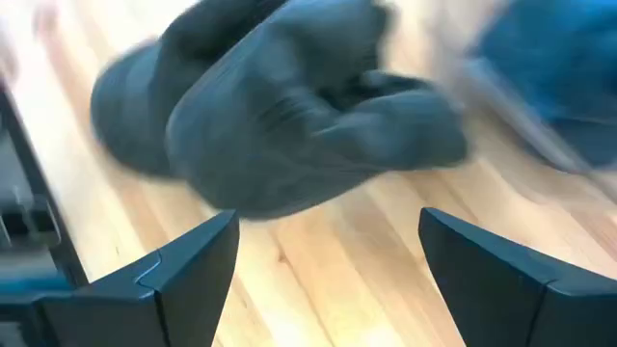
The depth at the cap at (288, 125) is 7.0 inches.
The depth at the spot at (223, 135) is 7.5 inches.
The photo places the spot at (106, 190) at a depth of 12.4 inches.
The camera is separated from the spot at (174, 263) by 2.6 inches.
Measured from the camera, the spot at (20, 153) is 13.4 inches away.
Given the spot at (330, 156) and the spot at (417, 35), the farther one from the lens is the spot at (417, 35).
